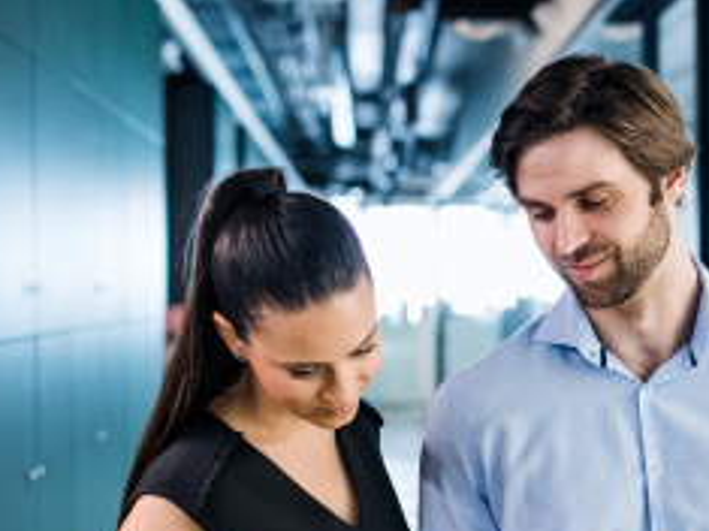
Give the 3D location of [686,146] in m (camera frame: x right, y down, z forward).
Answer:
(0.39, -0.14, 1.61)

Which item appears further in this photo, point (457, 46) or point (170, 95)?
point (457, 46)

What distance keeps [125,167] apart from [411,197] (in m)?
16.6

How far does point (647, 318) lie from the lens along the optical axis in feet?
5.31

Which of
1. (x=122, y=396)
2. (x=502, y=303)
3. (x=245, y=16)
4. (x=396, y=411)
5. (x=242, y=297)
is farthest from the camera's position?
(x=396, y=411)

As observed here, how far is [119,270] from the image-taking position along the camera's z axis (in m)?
5.26

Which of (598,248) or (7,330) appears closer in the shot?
(598,248)

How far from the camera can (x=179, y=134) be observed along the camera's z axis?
9275 mm

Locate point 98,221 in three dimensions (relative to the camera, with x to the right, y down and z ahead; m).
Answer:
(-0.86, -0.14, 4.84)

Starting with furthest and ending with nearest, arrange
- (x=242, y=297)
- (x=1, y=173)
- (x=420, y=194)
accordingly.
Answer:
(x=420, y=194) → (x=1, y=173) → (x=242, y=297)

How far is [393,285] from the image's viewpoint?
18.3 meters

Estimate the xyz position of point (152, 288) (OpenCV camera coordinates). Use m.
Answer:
(-0.86, 0.10, 6.09)

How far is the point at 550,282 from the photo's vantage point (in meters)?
7.40

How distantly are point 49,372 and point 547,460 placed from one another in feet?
8.94

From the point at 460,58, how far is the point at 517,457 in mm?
10394

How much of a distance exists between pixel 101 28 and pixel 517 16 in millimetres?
2291

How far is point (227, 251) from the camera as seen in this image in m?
1.50

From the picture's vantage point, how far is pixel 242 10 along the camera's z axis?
8.82 m

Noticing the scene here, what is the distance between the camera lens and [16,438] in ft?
11.9

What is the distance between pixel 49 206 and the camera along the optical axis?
4050 mm

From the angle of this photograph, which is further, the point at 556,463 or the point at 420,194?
the point at 420,194

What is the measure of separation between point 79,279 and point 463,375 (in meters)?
3.02

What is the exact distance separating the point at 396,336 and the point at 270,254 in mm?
17135
